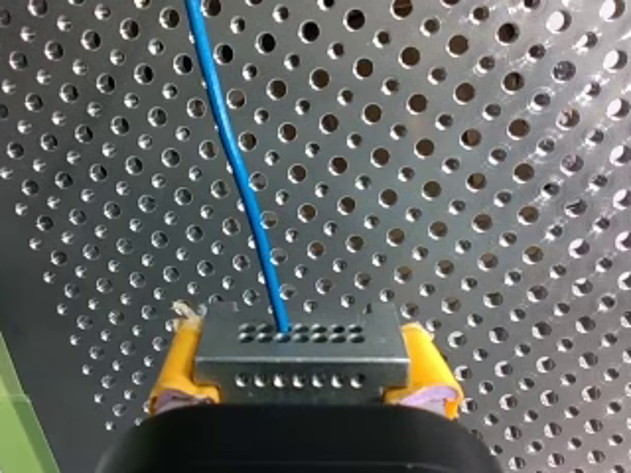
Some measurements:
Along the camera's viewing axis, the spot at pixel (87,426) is 35.8 cm out.
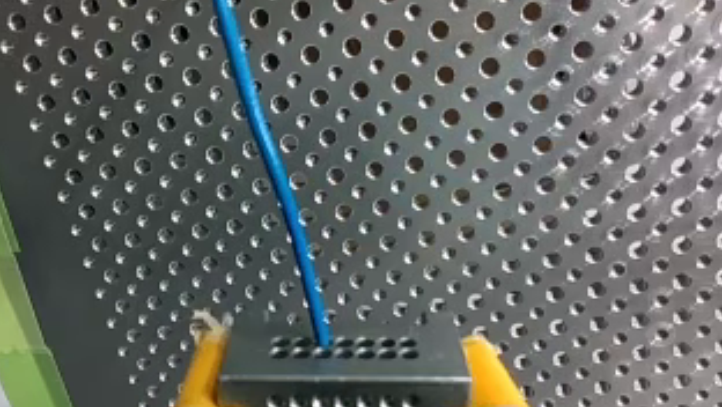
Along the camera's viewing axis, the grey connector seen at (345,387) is 10.8 cm out.
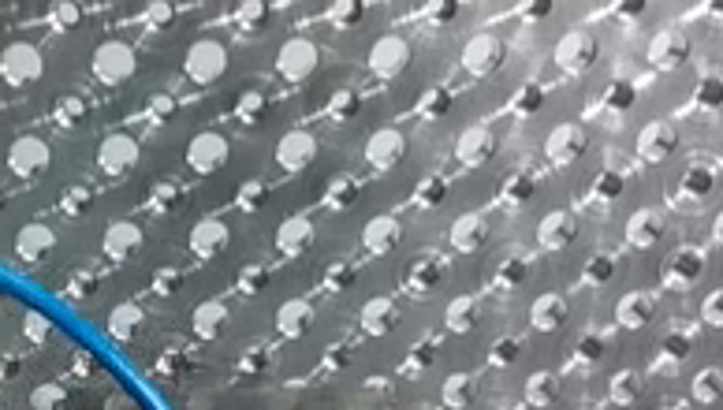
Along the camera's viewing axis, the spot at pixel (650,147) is 26.7 cm out.
